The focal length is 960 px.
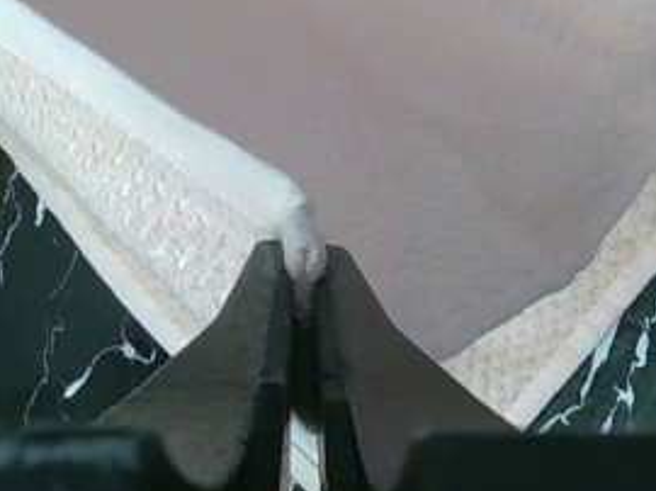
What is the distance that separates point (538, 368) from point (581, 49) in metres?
0.083

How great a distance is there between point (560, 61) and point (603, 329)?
0.232 ft

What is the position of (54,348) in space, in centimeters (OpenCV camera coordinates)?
(-10.7, 4.0, 37.8)

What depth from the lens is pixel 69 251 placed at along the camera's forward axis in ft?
1.217

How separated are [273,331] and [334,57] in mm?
173

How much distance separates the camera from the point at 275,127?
24.7cm

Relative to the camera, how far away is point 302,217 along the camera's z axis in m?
0.136

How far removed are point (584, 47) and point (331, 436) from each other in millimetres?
192

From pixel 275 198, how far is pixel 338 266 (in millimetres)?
14

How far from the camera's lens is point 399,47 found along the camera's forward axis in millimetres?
265

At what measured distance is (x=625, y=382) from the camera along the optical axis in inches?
10.53

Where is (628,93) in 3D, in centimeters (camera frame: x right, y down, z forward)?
(7.5, -3.8, 23.6)

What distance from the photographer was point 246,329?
0.107 m

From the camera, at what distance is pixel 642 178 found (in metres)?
0.228

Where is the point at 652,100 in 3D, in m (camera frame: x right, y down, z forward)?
(0.080, -0.036, 0.232)

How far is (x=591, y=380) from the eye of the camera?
0.892ft

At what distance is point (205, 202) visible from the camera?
15.3 centimetres

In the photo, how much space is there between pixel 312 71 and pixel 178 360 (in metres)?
0.177
